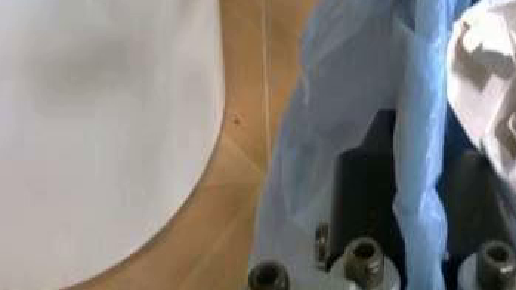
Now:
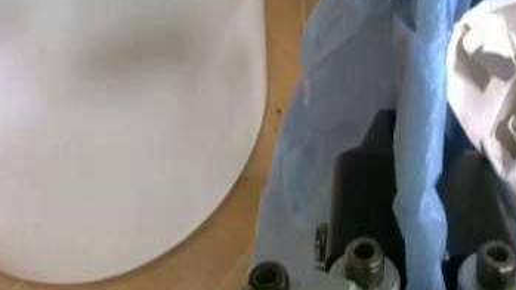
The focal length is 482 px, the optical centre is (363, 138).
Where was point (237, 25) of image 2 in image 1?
[189, 35]
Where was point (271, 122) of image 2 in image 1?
[229, 133]
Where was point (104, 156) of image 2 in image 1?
[49, 165]
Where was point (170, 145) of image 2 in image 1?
[120, 155]
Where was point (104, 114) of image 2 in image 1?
[47, 122]
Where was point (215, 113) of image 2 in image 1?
[167, 122]
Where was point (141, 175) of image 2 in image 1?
[89, 185]
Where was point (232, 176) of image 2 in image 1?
[189, 187]
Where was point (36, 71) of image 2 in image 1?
out of view
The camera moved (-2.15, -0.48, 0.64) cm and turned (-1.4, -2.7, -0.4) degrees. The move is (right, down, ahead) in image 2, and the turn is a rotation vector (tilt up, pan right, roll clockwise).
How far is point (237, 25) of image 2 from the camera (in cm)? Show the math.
Match in image 1: (189, 35)
Lens distortion: small, but non-square pixels can throw off triangulation
Depth by eye ~ 39.7 cm
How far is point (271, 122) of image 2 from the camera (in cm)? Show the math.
Match in image 1: (229, 133)
Lens distortion: small
With the camera's turn undone = (229, 133) rotated by (1.4, 2.7, 0.4) degrees = (253, 120)
Parallax in x = 253 - 271 = -18 px
Pixels from centre = 253 - 363 = -110 px
Depth = (focal length * move right - pixels from centre * move ahead) / parallax = (482 * (-2.15) - (-110) * 0.64) / (-18) = (-1036.3 - (-70.4)) / (-18) = -965.9 / (-18) = 53.7 cm
